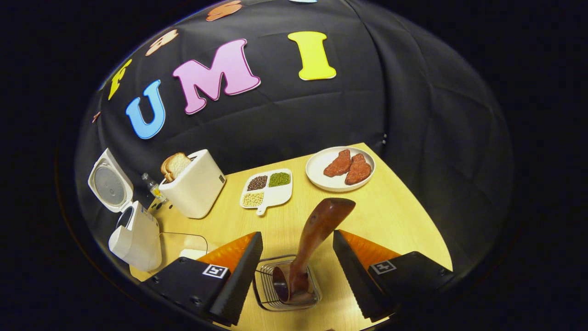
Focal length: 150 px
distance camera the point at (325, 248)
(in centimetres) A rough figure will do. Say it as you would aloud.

Twenty-three centimetres.

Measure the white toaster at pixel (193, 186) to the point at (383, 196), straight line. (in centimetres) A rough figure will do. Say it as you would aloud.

Fifty centimetres.

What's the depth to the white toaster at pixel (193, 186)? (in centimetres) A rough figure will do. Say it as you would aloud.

Thirty-four centimetres.

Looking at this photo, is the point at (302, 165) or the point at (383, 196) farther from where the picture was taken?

The point at (302, 165).

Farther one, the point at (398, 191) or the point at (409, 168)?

The point at (409, 168).

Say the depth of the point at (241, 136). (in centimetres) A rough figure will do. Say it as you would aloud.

Fifty-six centimetres.

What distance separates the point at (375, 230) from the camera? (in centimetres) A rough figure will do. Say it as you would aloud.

Twenty-three centimetres.

